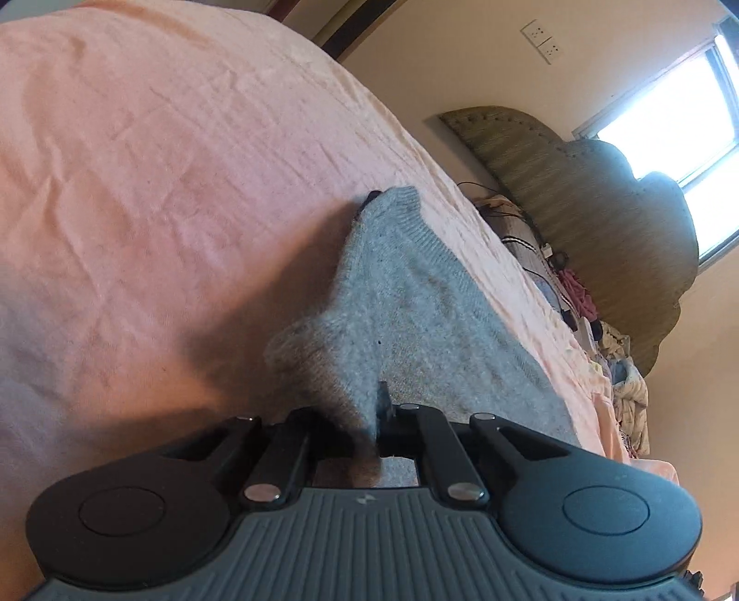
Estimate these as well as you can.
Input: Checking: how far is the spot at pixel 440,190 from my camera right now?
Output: About 48.7 centimetres.
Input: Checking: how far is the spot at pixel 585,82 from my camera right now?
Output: About 89.8 centimetres.
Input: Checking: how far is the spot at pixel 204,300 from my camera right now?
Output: About 14.3 centimetres.
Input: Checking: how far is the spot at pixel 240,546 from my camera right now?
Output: About 4.4 centimetres.
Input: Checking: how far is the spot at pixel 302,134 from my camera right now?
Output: About 27.7 centimetres.
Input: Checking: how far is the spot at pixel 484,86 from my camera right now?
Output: About 101.0 centimetres.
